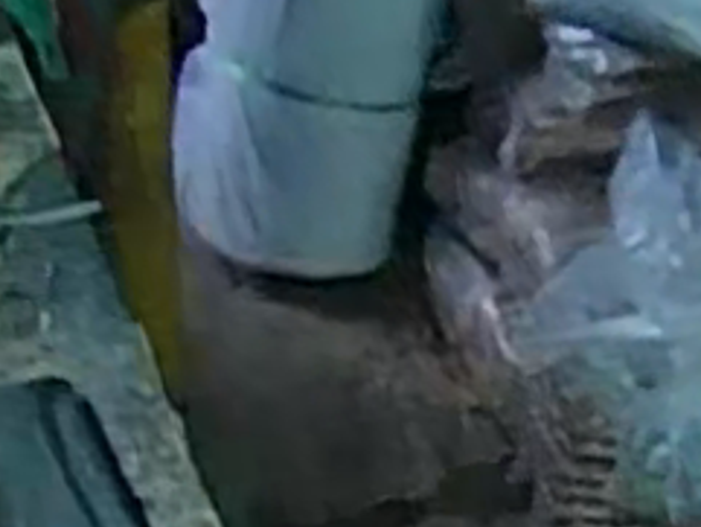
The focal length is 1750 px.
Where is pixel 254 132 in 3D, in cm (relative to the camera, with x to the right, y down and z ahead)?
(-11.6, -16.1, 219.9)

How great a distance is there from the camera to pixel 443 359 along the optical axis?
214.3 cm

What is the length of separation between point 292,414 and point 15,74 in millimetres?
1151

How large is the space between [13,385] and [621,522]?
113.5 centimetres

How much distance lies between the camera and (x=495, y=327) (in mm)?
2106

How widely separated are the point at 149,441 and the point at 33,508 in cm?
6.1

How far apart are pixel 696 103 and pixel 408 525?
563mm

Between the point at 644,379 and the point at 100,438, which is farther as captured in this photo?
the point at 644,379

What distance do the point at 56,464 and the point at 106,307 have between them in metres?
0.123

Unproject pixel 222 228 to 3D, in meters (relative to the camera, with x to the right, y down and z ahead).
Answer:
(-0.158, -0.044, 2.241)

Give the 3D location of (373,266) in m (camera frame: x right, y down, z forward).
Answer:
(0.031, 0.004, 2.268)

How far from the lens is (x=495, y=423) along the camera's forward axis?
2097 mm

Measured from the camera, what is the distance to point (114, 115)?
1.419m

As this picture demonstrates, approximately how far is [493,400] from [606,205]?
13.46 inches

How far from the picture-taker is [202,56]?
7.454ft

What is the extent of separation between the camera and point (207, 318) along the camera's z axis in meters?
2.089

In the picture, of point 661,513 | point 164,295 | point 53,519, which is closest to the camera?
point 53,519

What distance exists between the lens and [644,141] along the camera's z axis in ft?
6.243

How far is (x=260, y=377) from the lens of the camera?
2.073m

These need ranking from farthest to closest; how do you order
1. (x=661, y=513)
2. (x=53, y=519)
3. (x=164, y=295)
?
1. (x=164, y=295)
2. (x=661, y=513)
3. (x=53, y=519)

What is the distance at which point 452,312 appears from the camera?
2.203 m

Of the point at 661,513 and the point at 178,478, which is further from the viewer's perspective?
the point at 661,513
